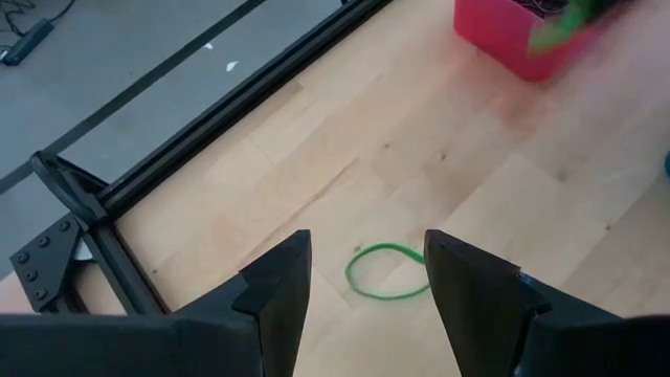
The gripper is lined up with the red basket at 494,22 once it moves 0.129 m to the right and 0.095 m up.
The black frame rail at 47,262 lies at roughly 0.283 m from the camera.
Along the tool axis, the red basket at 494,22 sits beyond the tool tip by 0.237 m.
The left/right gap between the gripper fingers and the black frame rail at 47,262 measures 0.256 m to the left.
